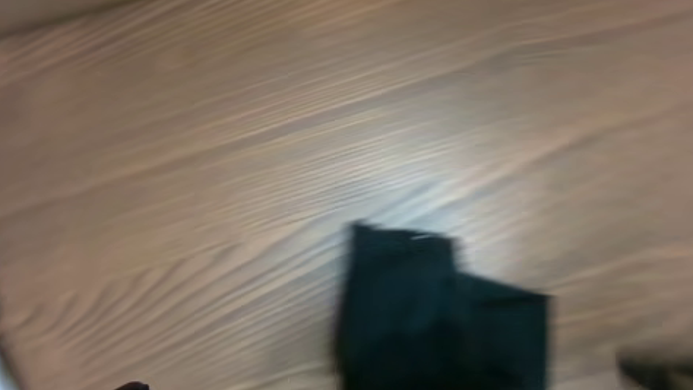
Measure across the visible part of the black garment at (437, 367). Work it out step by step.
True size ~ 18.0 cm
Opposite edges: (338, 363), (544, 373)
Apparent size = sqrt((544 - 338)**2 + (373 - 363)**2) = 206 px
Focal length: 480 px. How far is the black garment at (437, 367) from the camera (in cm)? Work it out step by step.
Depth = focal length * true size / apparent size = 480 * 18.0 / 206 = 41.9 cm
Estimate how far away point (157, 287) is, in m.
0.418
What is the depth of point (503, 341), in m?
0.417
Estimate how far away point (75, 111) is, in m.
0.437
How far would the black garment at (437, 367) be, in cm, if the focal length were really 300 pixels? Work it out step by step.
Depth = focal length * true size / apparent size = 300 * 18.0 / 206 = 26.2 cm
